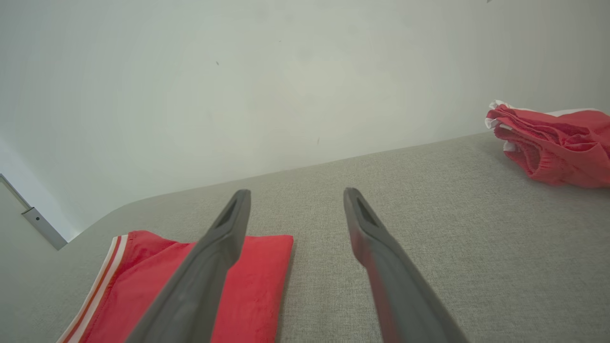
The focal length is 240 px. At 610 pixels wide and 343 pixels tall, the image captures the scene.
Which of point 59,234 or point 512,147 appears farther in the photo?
point 59,234

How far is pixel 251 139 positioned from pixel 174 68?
0.26 meters

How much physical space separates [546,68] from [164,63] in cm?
86.4

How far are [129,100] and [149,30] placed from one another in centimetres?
20.3

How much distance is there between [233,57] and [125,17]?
0.28m

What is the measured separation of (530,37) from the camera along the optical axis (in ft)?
1.43

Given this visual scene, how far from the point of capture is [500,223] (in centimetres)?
21.5

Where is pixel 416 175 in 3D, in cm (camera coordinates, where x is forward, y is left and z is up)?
(32.0, -15.2, 2.0)

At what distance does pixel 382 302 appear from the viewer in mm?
68

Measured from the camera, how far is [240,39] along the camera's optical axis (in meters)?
0.52

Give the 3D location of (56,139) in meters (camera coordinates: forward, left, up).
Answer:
(0.745, 0.833, 0.168)

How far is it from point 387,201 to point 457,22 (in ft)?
1.41

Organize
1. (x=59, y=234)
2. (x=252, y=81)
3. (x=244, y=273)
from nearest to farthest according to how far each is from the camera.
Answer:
(x=244, y=273) → (x=252, y=81) → (x=59, y=234)

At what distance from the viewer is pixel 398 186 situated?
12.16 inches

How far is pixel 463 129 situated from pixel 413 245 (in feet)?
1.51

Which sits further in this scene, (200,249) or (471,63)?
(471,63)

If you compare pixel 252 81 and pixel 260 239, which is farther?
pixel 252 81

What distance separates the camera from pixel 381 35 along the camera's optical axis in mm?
478

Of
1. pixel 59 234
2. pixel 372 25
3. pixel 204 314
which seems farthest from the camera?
pixel 59 234

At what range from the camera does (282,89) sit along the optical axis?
0.56 m

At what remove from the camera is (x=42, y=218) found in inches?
37.63

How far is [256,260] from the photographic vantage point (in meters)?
0.23

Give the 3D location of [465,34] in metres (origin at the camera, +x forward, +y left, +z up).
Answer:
(0.453, -0.320, 0.313)
